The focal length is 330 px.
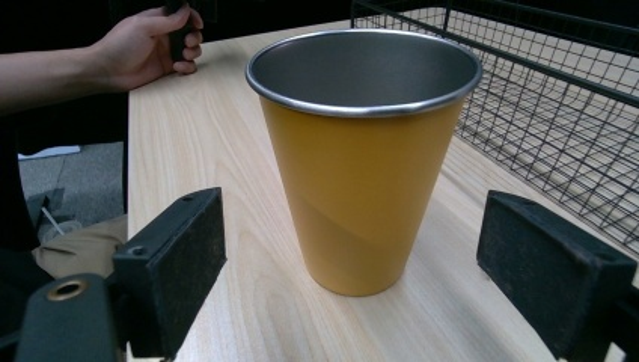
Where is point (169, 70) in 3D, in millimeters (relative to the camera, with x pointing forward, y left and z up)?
(424, 195, 144)

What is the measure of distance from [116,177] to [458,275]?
1.539 meters

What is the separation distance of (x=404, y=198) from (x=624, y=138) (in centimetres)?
27.4

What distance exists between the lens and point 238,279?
7.12 inches

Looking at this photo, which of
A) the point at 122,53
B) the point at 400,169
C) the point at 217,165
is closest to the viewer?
the point at 400,169

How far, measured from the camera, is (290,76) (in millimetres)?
150

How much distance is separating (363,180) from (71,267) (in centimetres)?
33.5

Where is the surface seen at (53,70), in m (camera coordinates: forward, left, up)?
(0.350, 0.286, 0.119)

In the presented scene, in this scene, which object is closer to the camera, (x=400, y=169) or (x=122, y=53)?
(x=400, y=169)

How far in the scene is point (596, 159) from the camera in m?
0.252

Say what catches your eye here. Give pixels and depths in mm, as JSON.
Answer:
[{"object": "orange metal cup", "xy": [362, 151], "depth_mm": 103}]

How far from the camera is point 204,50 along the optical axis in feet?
1.667

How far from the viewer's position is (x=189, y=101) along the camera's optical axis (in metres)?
0.363

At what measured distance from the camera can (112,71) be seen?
370 mm

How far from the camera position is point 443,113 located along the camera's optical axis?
10.1 cm

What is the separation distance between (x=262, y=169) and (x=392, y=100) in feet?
0.427

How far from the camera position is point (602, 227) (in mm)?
198

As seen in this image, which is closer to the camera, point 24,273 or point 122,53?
point 24,273
